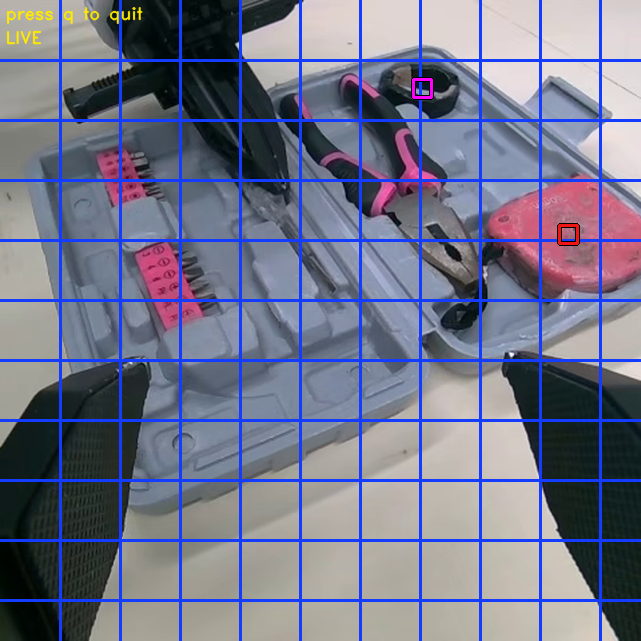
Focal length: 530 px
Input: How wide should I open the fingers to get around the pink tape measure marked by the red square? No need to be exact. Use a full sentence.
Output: The pink tape measure marked by the red square measures 63 millimeters across.
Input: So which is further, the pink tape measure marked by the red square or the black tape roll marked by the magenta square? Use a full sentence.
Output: In terms of distance to the camera, between the pink tape measure marked by the red square and the black tape roll marked by the magenta square the larger belongs to the black tape roll.
